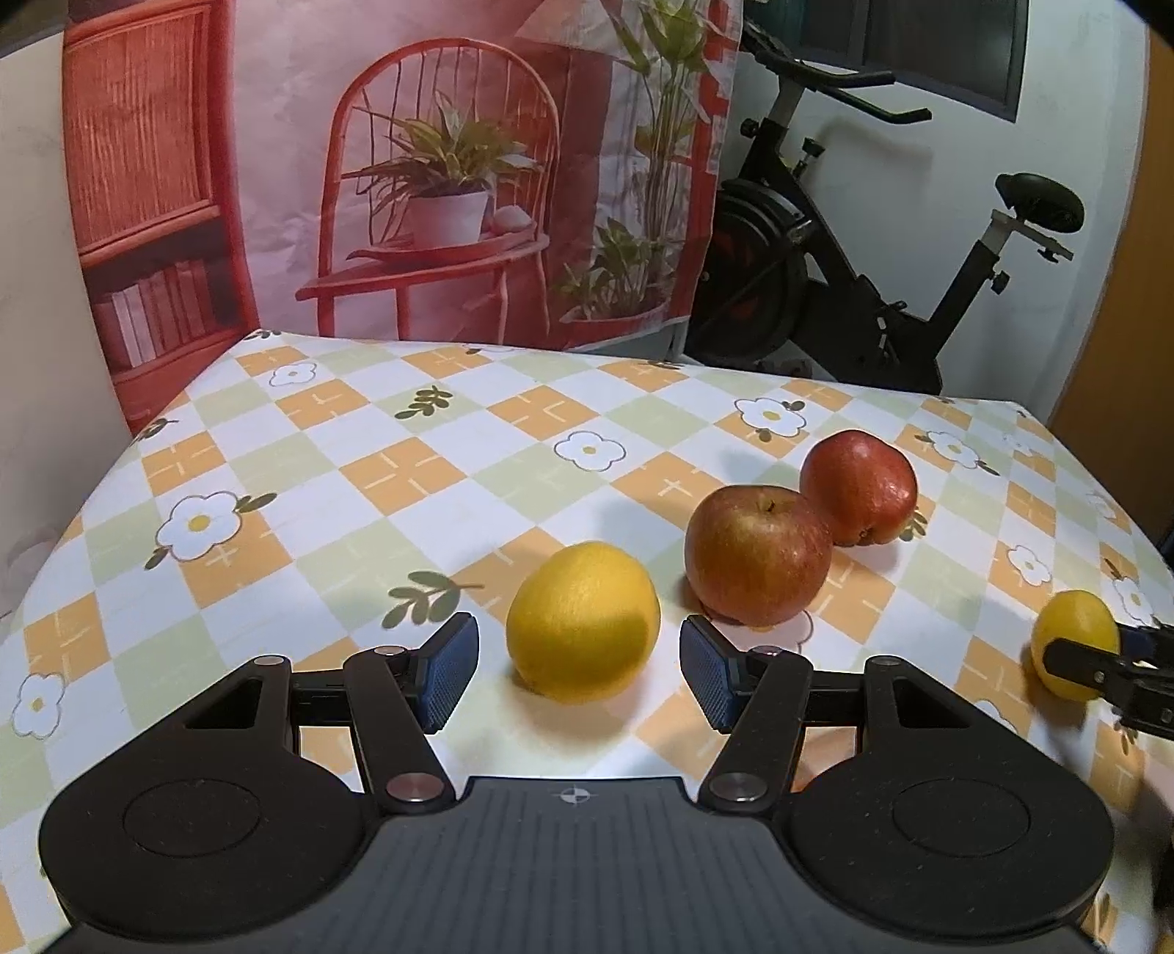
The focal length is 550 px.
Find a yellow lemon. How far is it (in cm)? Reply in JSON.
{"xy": [584, 621], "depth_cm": 17.9}
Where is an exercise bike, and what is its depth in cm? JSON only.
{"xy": [856, 330], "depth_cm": 113.0}
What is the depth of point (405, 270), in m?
0.742
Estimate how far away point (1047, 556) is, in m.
0.295
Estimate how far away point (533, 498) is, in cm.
30.0
